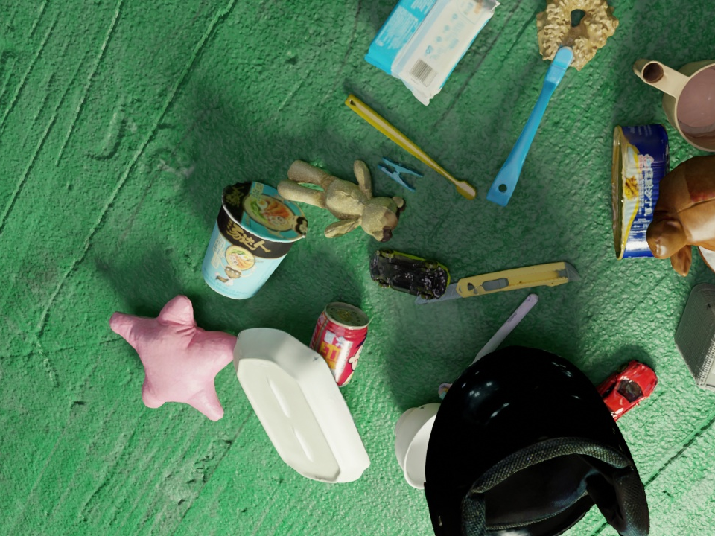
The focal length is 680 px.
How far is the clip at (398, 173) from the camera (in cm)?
82.1
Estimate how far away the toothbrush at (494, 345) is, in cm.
87.1
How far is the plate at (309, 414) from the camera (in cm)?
90.2
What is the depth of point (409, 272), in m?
0.836
